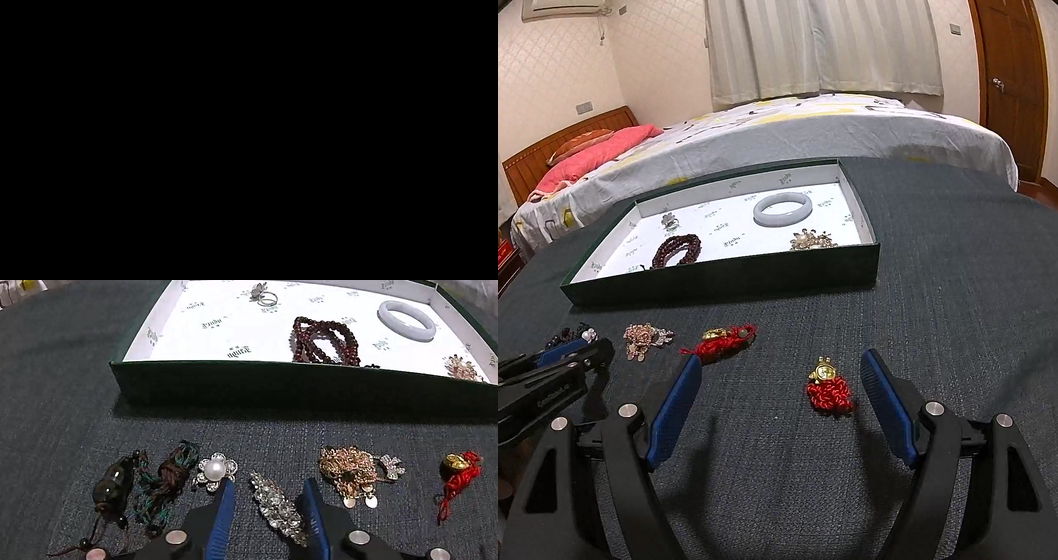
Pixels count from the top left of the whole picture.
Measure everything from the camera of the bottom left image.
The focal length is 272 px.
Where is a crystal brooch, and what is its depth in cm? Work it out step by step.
Location: (278, 514)
Edge pixels: (265, 519), (289, 500)
Apparent size = √((289 − 265)² + (519 − 500)²) = 31 px
Real size ≈ 1.4 cm
Distance from the camera = focal length × real size / apparent size = 272 × 1.4 / 31 = 12.3 cm
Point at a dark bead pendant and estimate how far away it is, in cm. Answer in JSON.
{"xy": [113, 488], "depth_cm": 11.1}
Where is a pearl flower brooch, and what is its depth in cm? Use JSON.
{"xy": [214, 472], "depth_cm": 12.8}
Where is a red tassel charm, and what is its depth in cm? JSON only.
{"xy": [458, 475], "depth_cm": 12.9}
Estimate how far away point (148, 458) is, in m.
0.133
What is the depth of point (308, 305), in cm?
25.3
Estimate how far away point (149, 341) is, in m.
0.186
